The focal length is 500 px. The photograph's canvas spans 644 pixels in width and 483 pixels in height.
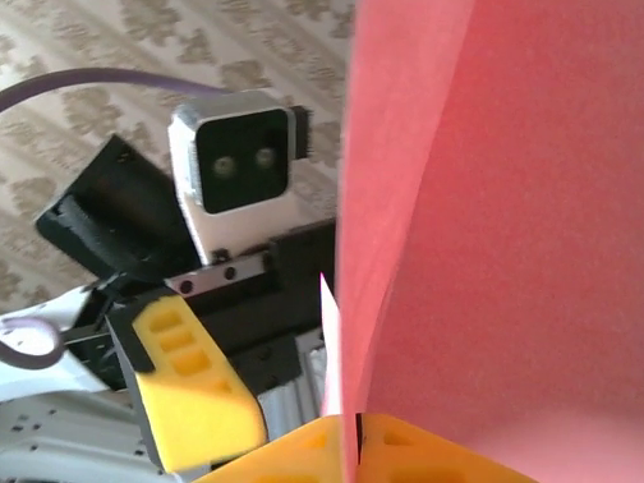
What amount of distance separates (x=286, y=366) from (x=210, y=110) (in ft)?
0.393

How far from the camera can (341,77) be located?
676mm

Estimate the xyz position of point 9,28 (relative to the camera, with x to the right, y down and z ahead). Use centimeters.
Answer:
(-35.4, -24.1, 58.4)

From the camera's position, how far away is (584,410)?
15.1 cm

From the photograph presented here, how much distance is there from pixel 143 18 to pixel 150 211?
1.422 feet

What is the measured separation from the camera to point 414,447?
7.5 cm

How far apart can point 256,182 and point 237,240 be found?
3.1 centimetres

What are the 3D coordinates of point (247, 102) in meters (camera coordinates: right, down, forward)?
(-0.030, -0.056, 0.203)

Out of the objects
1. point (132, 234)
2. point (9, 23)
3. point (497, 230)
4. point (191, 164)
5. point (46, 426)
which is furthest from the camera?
point (9, 23)

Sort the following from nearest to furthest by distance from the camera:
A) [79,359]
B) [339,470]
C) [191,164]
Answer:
[339,470] → [191,164] → [79,359]

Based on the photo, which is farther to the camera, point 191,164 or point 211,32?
point 211,32

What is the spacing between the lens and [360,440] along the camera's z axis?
7.8cm

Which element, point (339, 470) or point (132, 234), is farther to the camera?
point (132, 234)

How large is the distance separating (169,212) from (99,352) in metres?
0.114

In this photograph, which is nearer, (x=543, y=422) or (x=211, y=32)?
(x=543, y=422)

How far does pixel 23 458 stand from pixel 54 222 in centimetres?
25.2

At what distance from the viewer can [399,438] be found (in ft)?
0.259

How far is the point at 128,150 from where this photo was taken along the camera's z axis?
262 millimetres

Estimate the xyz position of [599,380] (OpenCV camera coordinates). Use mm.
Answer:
(88, 44, 151)

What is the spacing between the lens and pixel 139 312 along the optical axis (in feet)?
0.584

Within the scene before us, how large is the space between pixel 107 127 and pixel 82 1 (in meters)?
0.140

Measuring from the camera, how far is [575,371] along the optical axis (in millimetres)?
151

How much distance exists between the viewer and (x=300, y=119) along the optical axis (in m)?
0.210
